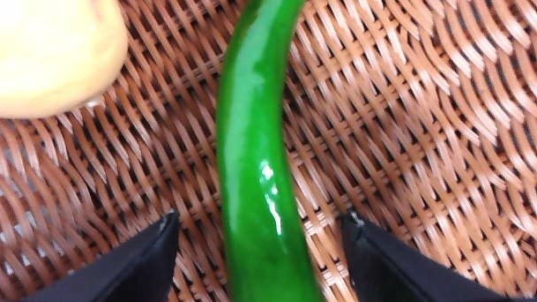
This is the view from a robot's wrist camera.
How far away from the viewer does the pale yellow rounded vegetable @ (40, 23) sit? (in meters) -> 0.106
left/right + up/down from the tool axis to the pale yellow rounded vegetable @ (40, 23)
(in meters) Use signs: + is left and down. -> [+0.058, -0.064]
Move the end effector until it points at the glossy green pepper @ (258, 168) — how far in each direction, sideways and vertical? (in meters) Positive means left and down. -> [+0.001, -0.020]
